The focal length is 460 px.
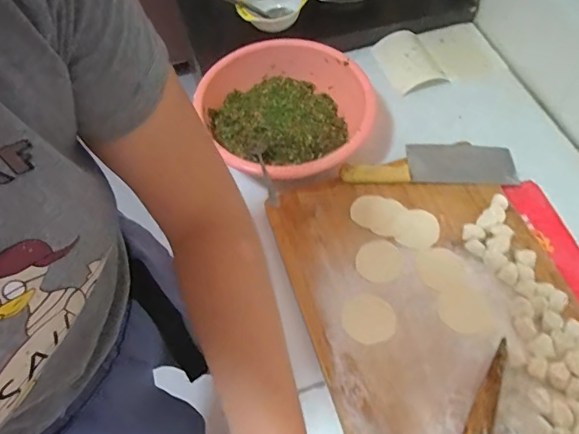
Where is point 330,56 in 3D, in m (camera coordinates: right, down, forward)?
(0.073, -0.286, 0.812)

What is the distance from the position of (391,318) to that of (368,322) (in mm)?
33

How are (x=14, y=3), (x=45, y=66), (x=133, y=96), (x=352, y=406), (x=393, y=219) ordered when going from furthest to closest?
(x=393, y=219)
(x=352, y=406)
(x=133, y=96)
(x=45, y=66)
(x=14, y=3)

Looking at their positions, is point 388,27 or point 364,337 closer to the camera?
point 364,337

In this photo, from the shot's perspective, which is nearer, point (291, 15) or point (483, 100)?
point (483, 100)

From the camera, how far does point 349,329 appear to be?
628 millimetres

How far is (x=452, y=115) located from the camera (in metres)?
0.845

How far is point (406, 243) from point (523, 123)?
34.3cm

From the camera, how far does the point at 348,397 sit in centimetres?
58.4

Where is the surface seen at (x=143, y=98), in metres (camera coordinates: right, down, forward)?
(-0.089, -0.072, 0.277)

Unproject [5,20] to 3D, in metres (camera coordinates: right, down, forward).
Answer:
(-0.127, -0.087, 0.203)

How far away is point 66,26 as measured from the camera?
0.223m

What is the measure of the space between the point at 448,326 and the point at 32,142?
556 millimetres

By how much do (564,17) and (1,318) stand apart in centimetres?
86.3

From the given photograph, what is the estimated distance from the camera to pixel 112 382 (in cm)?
45.3

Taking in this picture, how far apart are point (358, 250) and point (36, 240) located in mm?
492

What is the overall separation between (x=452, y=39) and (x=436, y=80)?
0.525ft

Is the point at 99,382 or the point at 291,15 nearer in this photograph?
the point at 99,382

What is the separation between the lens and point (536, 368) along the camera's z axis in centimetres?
57.7

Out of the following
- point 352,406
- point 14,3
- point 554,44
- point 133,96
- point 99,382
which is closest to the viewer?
point 14,3

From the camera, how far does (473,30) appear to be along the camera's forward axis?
94.4cm

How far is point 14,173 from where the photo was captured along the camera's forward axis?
0.764 feet

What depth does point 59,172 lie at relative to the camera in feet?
0.832
